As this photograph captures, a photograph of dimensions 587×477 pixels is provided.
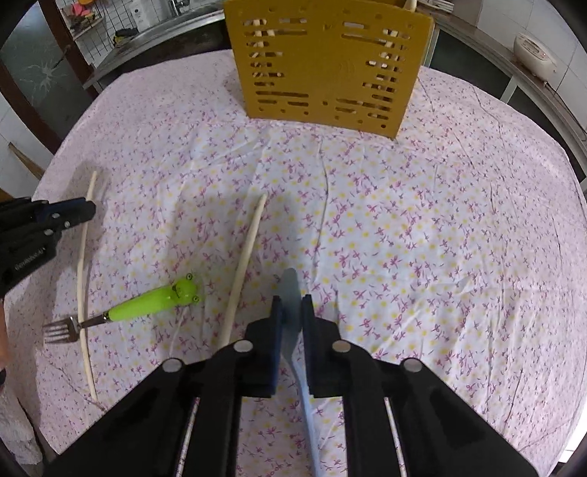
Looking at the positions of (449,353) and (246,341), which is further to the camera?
(449,353)

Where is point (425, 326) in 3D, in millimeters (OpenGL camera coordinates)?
(92, -61, -135)

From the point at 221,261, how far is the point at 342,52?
0.598 feet

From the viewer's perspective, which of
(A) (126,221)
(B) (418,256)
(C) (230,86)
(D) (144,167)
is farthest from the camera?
(C) (230,86)

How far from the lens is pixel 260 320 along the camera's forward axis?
0.096 metres

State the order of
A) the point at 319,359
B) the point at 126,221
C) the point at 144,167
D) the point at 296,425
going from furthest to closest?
the point at 144,167 > the point at 126,221 > the point at 296,425 > the point at 319,359

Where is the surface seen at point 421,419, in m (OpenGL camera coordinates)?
(0.035, -0.049, -0.042)

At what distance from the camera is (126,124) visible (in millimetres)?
234

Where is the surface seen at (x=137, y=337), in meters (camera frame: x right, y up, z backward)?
(-0.122, -0.077, -0.140)

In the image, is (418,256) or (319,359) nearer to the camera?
(319,359)

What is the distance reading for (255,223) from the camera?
16.7cm

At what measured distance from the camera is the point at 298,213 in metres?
0.170

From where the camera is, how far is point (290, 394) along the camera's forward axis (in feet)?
0.409

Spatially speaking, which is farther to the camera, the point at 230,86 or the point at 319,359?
the point at 230,86

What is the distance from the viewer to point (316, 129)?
204 millimetres

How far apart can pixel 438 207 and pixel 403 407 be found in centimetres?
16.5

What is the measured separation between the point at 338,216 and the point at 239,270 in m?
0.080

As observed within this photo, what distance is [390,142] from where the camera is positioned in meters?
0.196

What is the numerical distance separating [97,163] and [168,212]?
17.0cm

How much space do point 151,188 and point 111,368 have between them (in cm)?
16.9

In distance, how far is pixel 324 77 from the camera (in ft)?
0.518

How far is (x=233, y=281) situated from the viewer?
155mm
